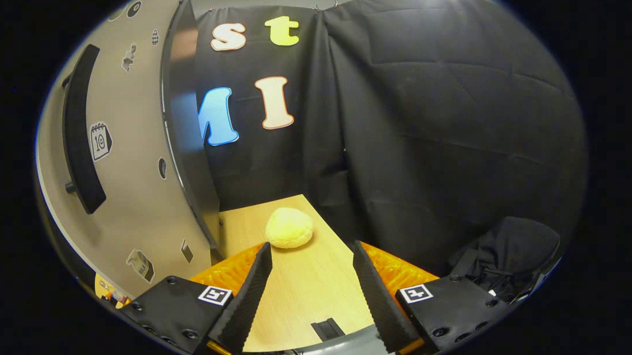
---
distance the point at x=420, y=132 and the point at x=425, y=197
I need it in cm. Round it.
30
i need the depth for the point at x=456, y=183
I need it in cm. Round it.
57
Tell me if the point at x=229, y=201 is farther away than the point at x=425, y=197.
yes
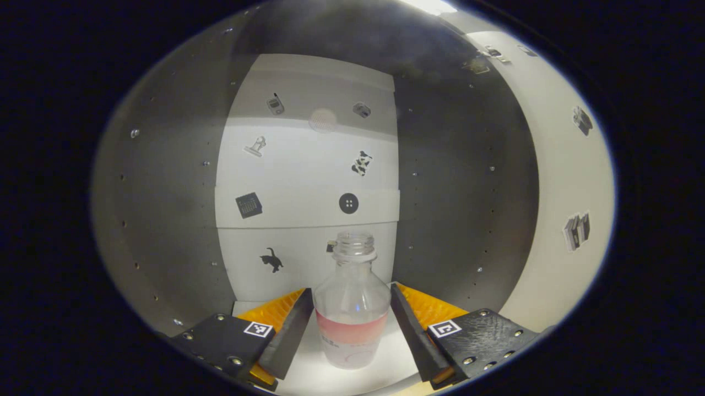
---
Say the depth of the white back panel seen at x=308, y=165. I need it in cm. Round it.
30
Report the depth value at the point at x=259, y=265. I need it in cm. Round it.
27
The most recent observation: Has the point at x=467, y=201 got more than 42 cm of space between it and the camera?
no
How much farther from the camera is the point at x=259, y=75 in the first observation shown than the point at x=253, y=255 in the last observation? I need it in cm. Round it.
43
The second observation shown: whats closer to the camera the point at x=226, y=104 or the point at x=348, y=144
point at x=226, y=104
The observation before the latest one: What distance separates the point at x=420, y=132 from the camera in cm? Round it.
62
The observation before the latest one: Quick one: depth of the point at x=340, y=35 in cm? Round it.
68
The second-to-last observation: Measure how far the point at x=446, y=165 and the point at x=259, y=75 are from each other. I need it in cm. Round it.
90
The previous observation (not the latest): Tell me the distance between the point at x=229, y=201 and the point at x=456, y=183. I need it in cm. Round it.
99
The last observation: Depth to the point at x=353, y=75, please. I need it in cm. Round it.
34
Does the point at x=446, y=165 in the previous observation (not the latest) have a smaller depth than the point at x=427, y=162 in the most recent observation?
no
